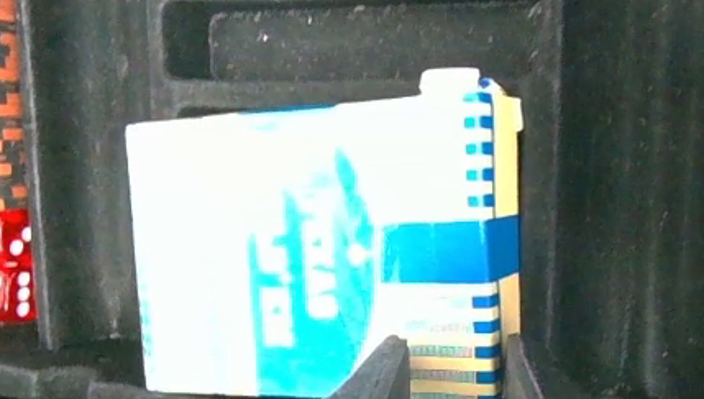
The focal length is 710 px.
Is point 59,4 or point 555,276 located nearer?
point 555,276

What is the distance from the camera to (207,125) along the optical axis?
167mm

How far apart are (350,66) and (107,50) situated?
77 mm

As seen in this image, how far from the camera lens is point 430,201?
0.467ft

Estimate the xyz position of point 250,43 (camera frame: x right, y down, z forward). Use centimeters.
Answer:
(-2.6, -4.2, 20.4)

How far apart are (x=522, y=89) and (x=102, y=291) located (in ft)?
0.477

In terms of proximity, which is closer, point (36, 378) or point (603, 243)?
point (603, 243)

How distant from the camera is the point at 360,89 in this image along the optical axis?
0.178 m

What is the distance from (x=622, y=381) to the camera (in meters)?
0.158

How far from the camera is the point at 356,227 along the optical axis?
0.491 feet

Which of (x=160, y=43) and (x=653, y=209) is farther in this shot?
(x=160, y=43)

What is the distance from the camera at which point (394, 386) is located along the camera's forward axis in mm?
117

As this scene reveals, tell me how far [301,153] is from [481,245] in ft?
0.144

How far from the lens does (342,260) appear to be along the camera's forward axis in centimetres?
15.2

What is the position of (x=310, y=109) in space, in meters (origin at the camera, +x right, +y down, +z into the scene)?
(-0.008, -0.019, 0.155)

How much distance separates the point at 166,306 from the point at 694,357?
4.87 inches

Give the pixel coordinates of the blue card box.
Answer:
[296,263]

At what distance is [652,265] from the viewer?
0.509ft
